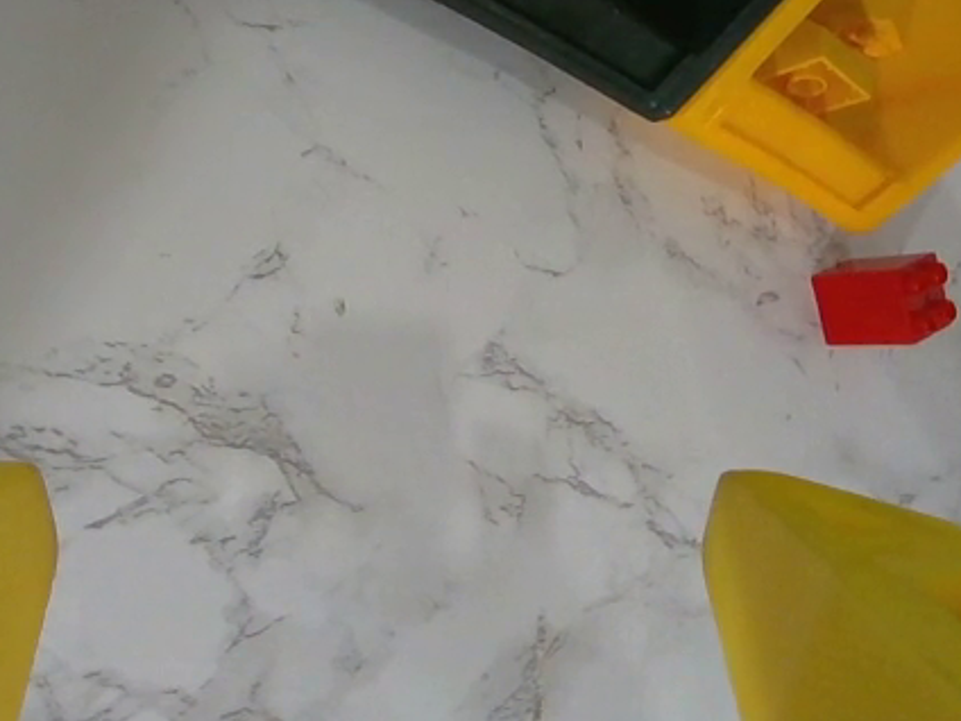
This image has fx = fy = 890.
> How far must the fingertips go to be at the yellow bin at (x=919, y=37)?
36.1 centimetres
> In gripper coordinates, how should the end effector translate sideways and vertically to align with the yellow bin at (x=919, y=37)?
21.7 centimetres to the right, 3.3 centimetres down
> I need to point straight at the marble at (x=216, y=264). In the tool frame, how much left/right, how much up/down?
4.7 centimetres to the left, 5.8 centimetres down
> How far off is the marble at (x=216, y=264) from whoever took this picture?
25.1 centimetres
